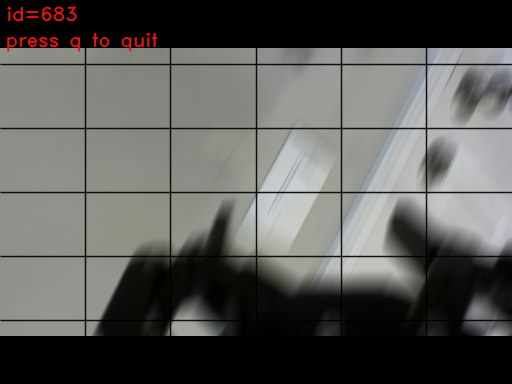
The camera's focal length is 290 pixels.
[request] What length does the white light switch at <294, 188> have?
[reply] around 0.125 m
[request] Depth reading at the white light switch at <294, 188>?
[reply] around 0.360 m
